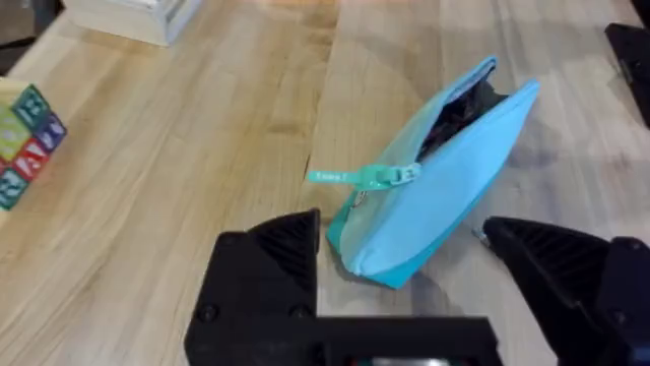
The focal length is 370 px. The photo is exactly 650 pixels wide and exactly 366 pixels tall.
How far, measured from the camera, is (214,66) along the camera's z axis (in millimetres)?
412

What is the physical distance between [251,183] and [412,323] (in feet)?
0.86

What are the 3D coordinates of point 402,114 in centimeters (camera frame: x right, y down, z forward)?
(8.8, -7.9, 40.3)

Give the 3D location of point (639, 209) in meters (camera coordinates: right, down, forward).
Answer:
(0.316, 0.023, 0.369)

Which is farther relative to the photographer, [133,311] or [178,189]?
[178,189]

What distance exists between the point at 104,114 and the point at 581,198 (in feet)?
1.57

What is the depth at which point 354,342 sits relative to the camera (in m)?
0.09

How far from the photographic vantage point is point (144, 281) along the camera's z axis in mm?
285

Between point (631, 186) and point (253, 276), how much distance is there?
43.4 centimetres

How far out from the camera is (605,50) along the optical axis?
20.07 inches

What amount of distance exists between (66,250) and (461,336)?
30.9 cm

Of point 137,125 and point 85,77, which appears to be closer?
point 137,125

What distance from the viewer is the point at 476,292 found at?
30.7 centimetres

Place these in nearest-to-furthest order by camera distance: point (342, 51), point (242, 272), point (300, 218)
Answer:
point (242, 272), point (300, 218), point (342, 51)

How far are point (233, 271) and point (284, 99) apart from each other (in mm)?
303

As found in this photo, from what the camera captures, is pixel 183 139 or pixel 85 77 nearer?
pixel 183 139

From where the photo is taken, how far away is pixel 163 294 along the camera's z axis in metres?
0.28

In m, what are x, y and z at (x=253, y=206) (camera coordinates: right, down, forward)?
(-0.061, 0.018, 0.326)

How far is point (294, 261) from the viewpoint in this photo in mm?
131

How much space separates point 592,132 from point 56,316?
1.786 feet

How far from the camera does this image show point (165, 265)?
0.960 feet

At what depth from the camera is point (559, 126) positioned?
1.375 feet

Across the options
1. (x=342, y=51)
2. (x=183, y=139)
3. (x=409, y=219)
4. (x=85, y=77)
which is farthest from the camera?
(x=342, y=51)
